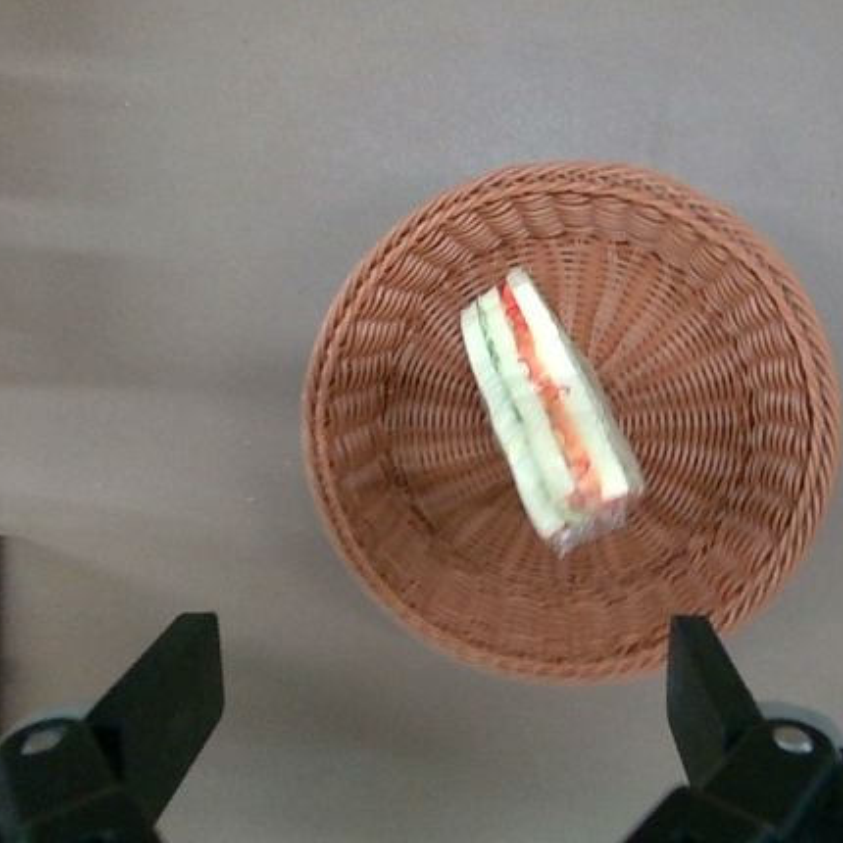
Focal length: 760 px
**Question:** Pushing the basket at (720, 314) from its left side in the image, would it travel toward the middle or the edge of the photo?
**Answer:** the edge

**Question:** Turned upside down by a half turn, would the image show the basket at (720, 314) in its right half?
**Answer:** no

